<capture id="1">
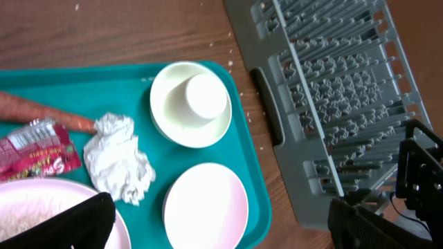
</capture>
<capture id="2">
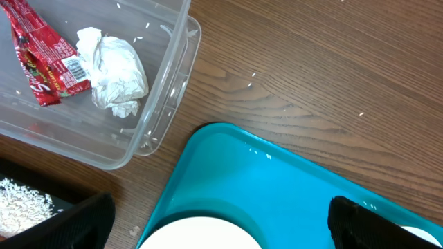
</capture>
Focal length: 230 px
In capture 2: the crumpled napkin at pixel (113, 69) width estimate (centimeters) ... 5.8
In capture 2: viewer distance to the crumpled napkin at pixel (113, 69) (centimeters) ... 25.2
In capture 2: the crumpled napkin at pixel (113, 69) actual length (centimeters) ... 10.3
